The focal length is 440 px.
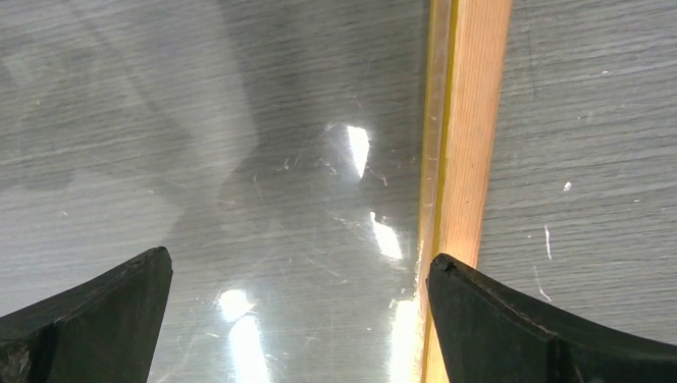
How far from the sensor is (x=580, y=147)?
0.165 metres

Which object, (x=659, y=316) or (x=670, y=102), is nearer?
(x=670, y=102)

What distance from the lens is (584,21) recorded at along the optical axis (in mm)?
148

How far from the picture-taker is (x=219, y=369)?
22.1 centimetres

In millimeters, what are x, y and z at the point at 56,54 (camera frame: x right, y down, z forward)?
(-105, -51, 158)

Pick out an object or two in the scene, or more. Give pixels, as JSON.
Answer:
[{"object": "clear sheet", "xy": [185, 113]}]

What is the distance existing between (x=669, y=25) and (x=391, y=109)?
0.292 feet

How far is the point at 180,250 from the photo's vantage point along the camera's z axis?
192 mm

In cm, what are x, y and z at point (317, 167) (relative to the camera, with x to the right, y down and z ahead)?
(-0.9, -0.9, 17.3)

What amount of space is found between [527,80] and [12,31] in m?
0.185

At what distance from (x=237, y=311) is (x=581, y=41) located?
0.174 metres

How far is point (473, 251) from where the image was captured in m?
0.165

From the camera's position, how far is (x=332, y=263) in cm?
19.1

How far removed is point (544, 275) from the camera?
18.8 cm

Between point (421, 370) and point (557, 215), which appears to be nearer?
point (557, 215)

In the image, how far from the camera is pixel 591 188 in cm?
17.1

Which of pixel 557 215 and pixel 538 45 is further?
pixel 557 215

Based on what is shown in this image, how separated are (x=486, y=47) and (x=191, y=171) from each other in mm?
116
